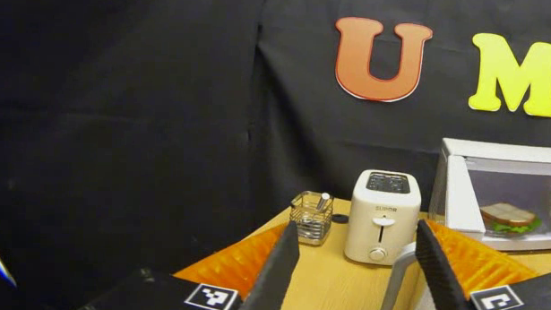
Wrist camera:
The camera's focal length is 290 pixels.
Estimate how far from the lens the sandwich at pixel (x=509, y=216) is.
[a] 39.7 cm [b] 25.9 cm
a

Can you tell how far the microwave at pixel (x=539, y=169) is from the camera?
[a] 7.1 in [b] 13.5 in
b

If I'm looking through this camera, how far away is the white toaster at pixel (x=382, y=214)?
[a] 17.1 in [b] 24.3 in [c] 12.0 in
a

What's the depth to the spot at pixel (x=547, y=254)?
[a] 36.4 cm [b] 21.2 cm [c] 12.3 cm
a

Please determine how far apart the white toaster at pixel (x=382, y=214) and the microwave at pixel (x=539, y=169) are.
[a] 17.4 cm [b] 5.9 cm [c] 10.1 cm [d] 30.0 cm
d

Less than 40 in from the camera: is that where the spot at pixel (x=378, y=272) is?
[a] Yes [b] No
a

